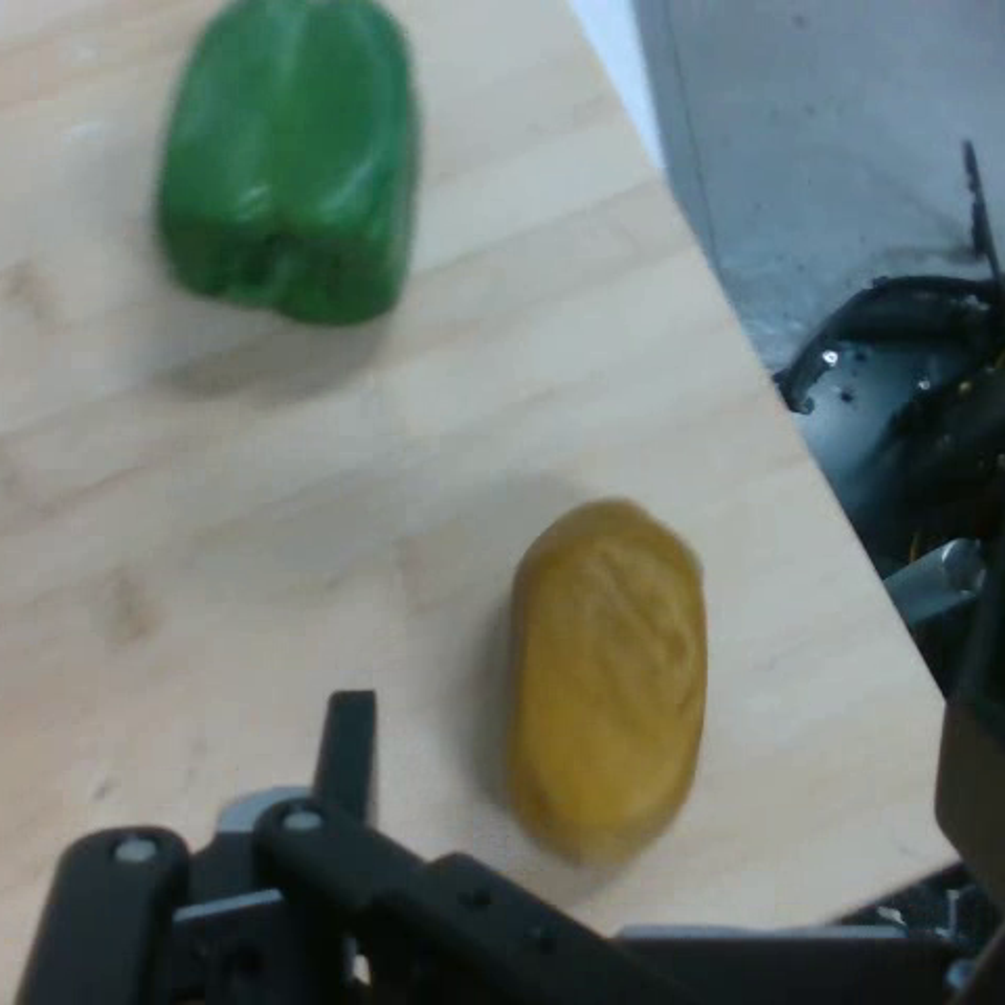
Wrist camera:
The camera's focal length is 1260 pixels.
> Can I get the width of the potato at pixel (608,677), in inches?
About 1.8in.
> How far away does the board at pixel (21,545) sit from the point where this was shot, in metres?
About 0.350m.
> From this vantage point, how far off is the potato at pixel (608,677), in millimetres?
About 295mm.
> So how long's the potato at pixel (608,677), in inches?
About 3.6in.
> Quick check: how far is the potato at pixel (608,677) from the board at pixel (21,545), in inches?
About 6.5in.
